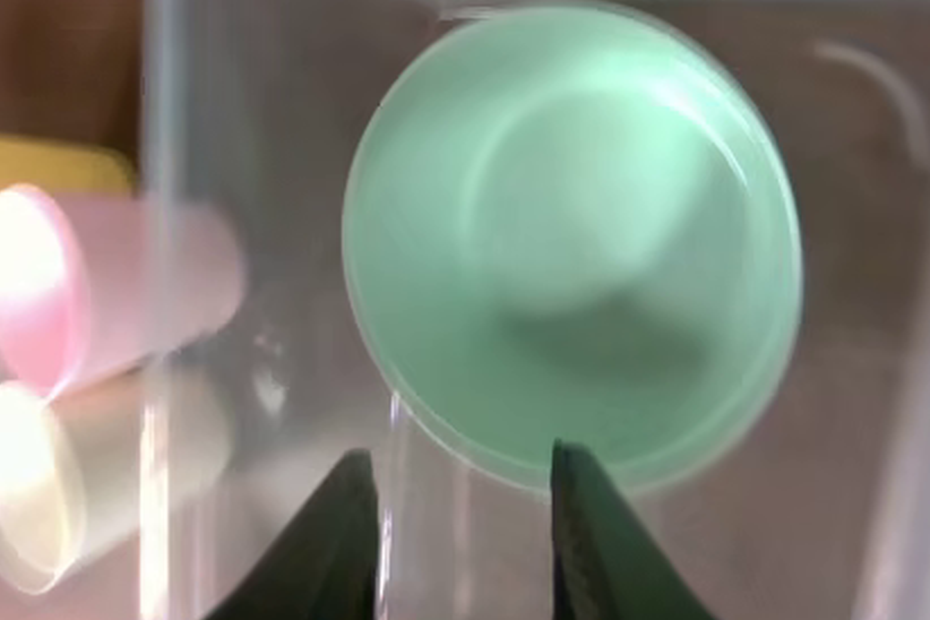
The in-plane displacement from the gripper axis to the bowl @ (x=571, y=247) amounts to 3.6 cm to the right and 2.6 cm down.
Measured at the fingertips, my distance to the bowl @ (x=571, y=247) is 13.1 cm.
